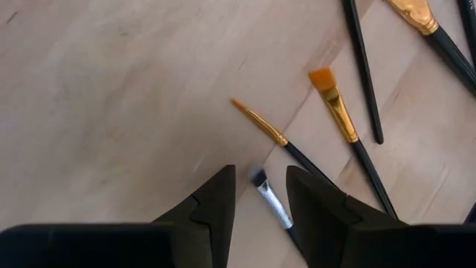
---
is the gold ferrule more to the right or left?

right

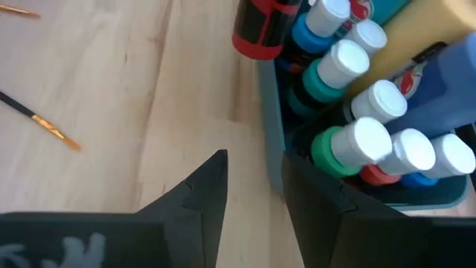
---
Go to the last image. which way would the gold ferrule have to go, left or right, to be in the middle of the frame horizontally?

right

